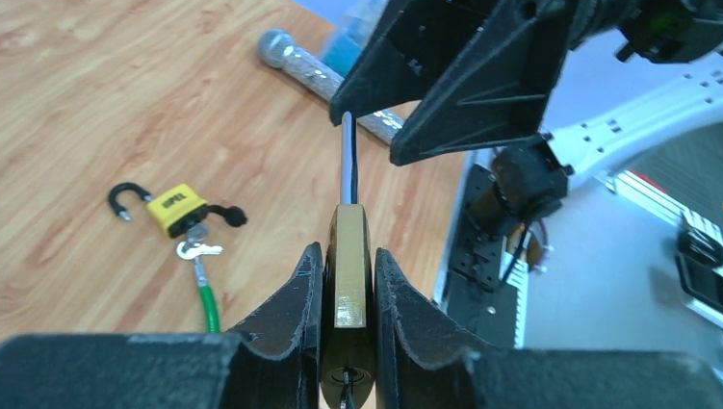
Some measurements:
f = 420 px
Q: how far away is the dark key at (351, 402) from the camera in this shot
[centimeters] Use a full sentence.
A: Seen from the camera, the dark key at (351, 402) lies at a depth of 11.2cm.
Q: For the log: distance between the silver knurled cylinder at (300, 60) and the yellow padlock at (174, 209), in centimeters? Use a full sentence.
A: The distance separating the silver knurled cylinder at (300, 60) and the yellow padlock at (174, 209) is roughly 28.0cm.
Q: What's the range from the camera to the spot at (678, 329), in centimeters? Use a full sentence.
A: The spot at (678, 329) sits 63.7cm from the camera.
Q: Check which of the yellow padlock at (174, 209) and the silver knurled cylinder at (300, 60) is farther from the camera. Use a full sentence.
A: Given the yellow padlock at (174, 209) and the silver knurled cylinder at (300, 60), the farther one from the lens is the silver knurled cylinder.
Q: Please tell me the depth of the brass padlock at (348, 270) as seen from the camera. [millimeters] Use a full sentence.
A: The brass padlock at (348, 270) has a depth from the camera of 116mm.
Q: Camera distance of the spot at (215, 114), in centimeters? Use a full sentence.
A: Looking through the camera, the spot at (215, 114) is about 50.6cm away.
